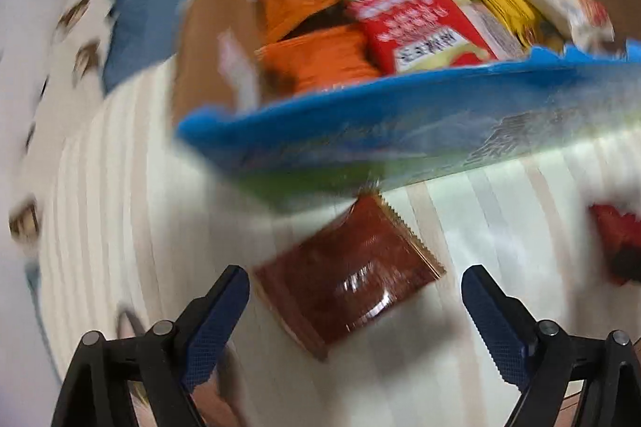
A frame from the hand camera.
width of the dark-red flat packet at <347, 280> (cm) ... 6
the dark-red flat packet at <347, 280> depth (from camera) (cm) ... 15
